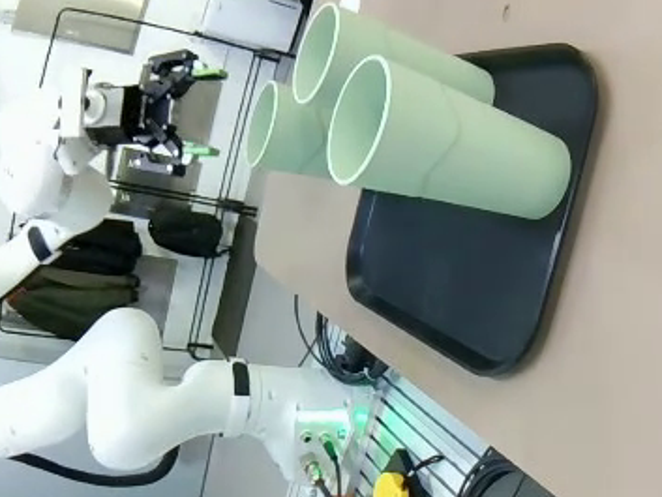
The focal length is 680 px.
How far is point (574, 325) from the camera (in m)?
0.449
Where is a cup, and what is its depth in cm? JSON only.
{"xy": [409, 135], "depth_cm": 39.6}
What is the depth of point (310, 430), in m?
0.996
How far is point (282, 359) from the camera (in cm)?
360.8
